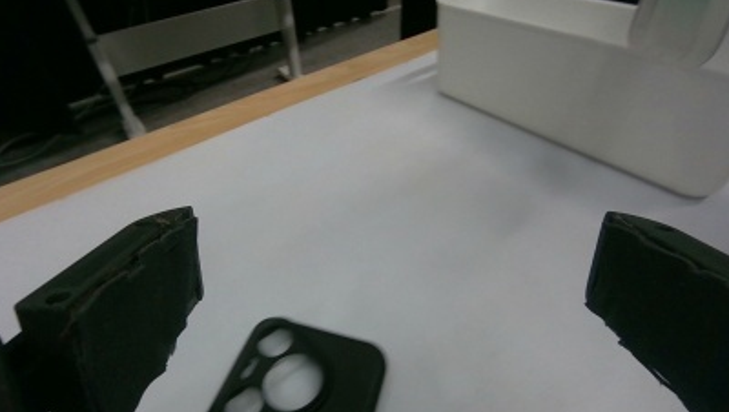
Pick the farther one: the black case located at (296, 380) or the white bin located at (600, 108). white bin
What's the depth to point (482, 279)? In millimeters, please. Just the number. 250
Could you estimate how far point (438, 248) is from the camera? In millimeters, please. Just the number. 271
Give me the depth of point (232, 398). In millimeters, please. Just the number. 192
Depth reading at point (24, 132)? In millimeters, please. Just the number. 1463
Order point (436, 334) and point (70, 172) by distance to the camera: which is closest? point (436, 334)
